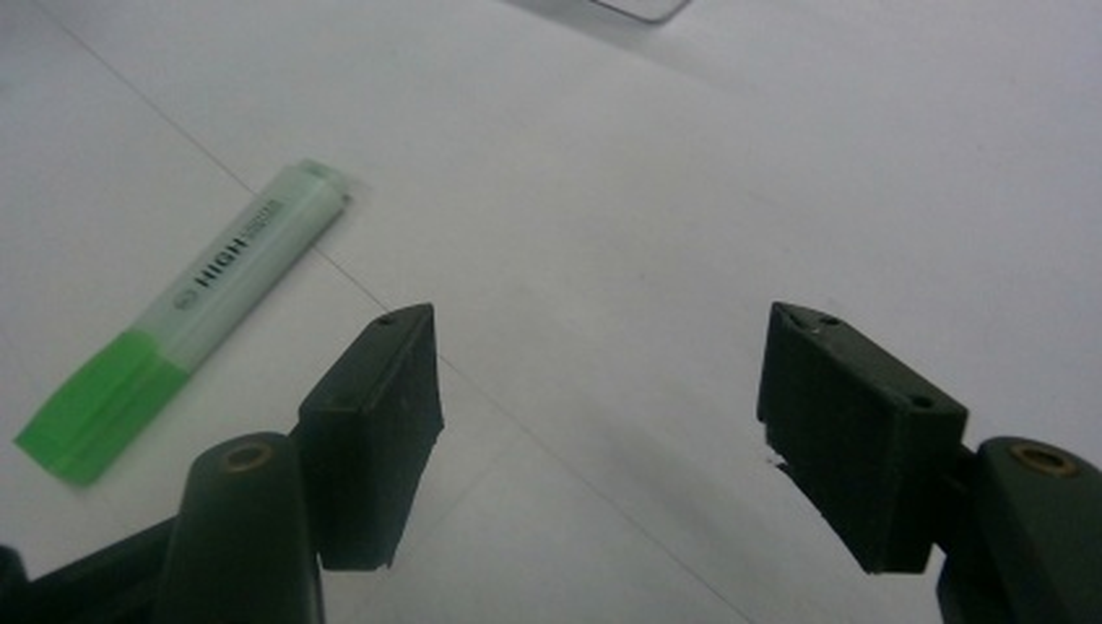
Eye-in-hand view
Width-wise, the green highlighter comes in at 2 cm.
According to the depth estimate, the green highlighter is 16 cm from the camera.
